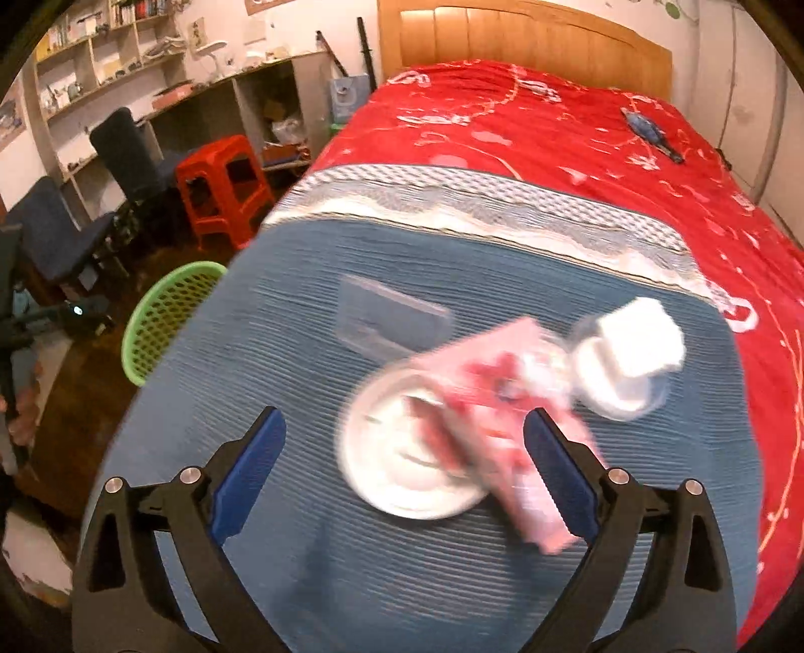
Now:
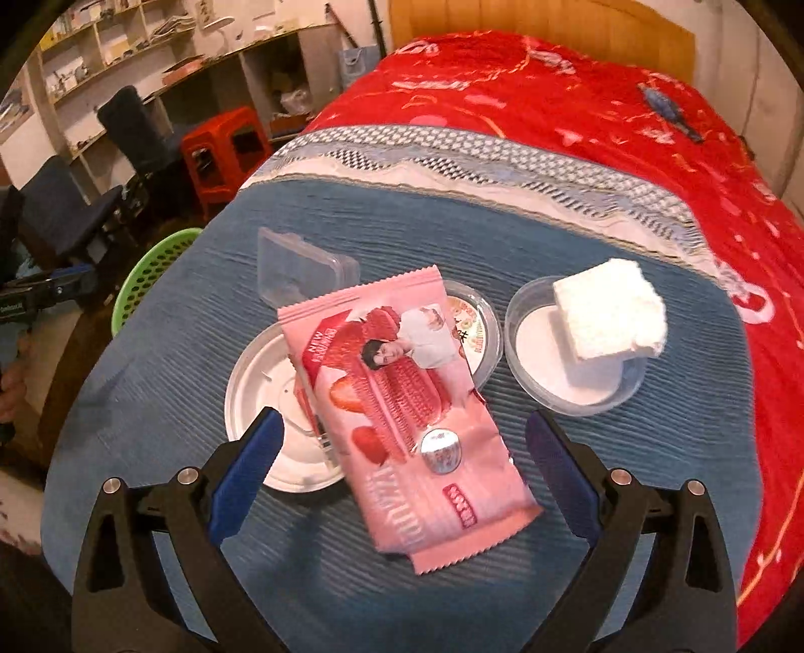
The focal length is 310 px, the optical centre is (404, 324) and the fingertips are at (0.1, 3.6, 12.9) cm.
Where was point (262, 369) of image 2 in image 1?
[373, 413]
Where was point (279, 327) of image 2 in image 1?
[399, 372]
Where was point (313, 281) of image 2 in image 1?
[407, 327]
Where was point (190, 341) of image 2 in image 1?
[267, 387]
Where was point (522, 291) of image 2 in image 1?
[574, 327]
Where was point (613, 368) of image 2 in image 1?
[644, 381]
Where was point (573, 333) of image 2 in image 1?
[617, 358]
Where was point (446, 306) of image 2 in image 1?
[542, 348]
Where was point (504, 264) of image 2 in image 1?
[554, 305]
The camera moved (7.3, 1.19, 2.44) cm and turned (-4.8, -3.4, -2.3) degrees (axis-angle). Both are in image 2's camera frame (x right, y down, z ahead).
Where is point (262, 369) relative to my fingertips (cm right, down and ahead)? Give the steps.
Match in image 1: (373, 413)
Lens distortion: too large to triangulate
Estimated depth ~ 16.5 cm
Right of the camera ~ -8.3 cm
Down from the camera ~ 2.6 cm
From the fingertips = (right, down, depth) - fingertips = (-8.3, 2.6, 16.5) - (0.1, 3.6, 12.9) = (-8.4, -1.0, 3.6) cm
Between the fingers? no
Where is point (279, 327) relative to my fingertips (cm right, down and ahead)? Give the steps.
Match in image 1: (399, 372)
Lens distortion: small
Without the rotation = (399, 372) rotated by (4.8, 3.4, 2.3) degrees = (416, 346)
Parallax in x = 416 - 279 = 137 px
Pixels from centre = 416 - 404 = 12 px
Depth = (focal length * move right - pixels from centre * move ahead) / parallax = (310 * 7.3 - 12 * 2.44) / 137 = (2263 - 29.28) / 137 = 2233.72 / 137 = 16.3 cm
Right of the camera ~ -7.0 cm
Down from the camera ~ 0.2 cm
From the fingertips = (right, down, depth) - fingertips = (-7.0, 0.2, 16.3) - (0.1, 3.6, 12.9) = (-7.1, -3.4, 3.4) cm
Between the fingers? no
